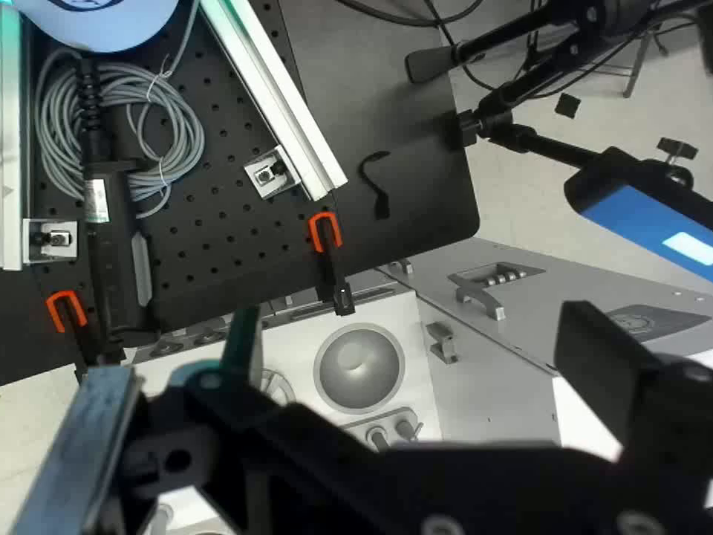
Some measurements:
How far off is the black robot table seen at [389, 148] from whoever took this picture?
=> 0.597m
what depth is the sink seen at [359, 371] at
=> 0.950m
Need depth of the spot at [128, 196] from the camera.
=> 0.518m
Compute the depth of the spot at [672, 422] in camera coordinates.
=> 0.099m
